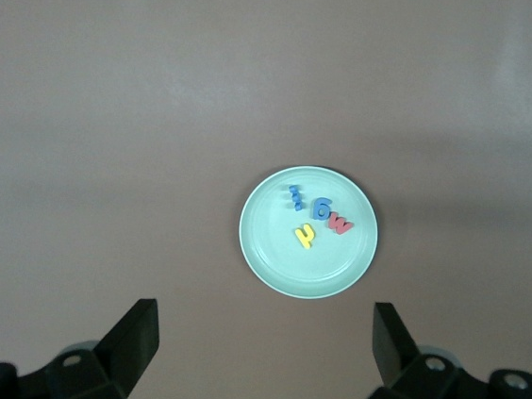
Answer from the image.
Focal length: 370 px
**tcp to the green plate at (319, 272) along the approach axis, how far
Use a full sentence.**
The along-axis distance from the fingertips to the green plate at (319, 272) works out to 38.5 centimeters.

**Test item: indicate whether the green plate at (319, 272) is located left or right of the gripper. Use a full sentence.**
The green plate at (319, 272) is positioned to the gripper's right.

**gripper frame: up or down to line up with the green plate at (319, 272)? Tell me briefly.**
It's down in the gripper's frame.

